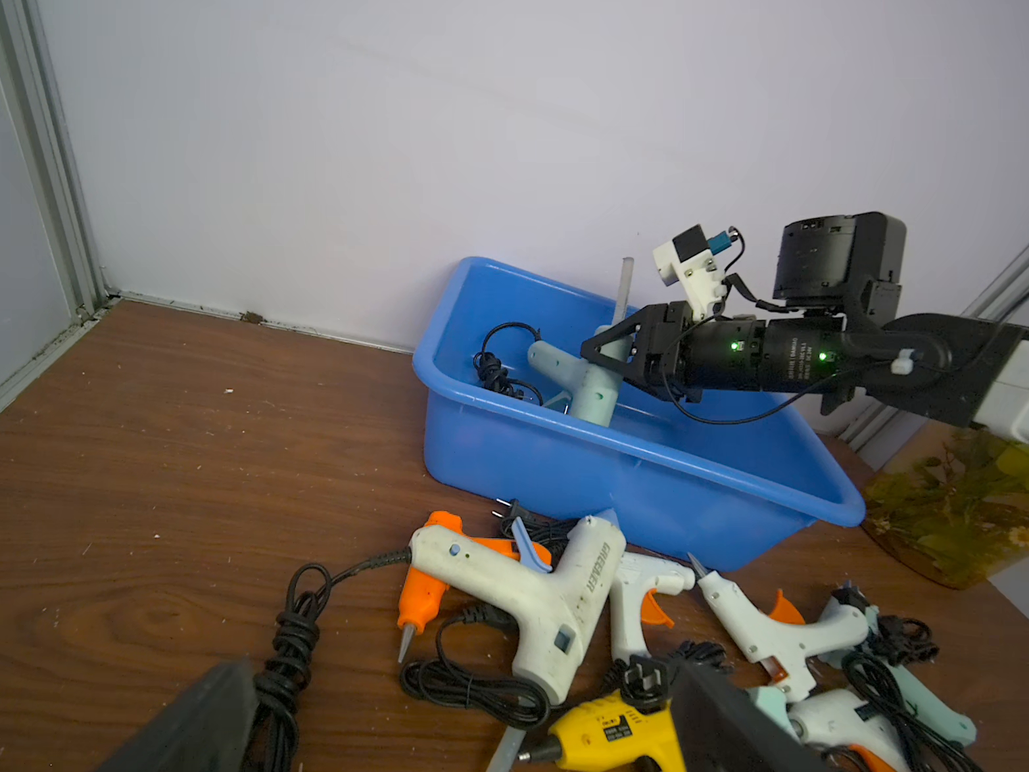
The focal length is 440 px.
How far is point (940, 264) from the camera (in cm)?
58.3
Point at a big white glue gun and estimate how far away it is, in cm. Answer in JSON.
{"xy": [555, 603], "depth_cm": 31.2}
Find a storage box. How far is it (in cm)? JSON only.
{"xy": [709, 490], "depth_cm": 37.2}
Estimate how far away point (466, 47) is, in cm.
44.3
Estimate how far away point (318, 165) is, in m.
0.504
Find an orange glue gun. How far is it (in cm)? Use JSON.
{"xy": [423, 589], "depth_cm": 31.9}
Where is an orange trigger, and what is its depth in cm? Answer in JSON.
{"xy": [651, 613], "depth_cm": 37.1}
